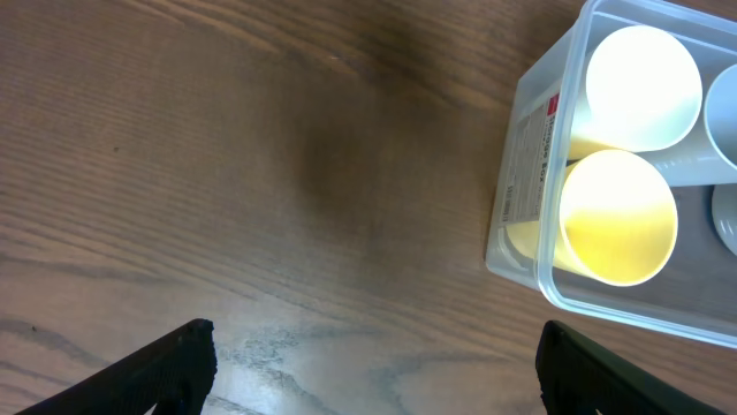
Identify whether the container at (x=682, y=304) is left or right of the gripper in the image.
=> Right
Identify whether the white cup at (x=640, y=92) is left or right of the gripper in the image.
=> Right
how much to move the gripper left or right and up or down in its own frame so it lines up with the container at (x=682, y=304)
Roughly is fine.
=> Right: 260 mm and down: 137 mm
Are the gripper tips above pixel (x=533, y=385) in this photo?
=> Yes
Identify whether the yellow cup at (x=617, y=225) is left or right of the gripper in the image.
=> Right
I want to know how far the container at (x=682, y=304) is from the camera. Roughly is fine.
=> Approx. 310 mm
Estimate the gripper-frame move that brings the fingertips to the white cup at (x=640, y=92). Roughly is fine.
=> Right: 162 mm, up: 36 mm and forward: 160 mm
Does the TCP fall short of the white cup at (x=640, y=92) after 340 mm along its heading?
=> No
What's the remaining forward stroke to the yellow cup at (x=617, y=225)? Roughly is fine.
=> Approx. 141 mm
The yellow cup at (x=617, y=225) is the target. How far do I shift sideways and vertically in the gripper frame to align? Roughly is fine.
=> Right: 160 mm and down: 44 mm
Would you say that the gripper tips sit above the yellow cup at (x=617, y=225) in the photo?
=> No
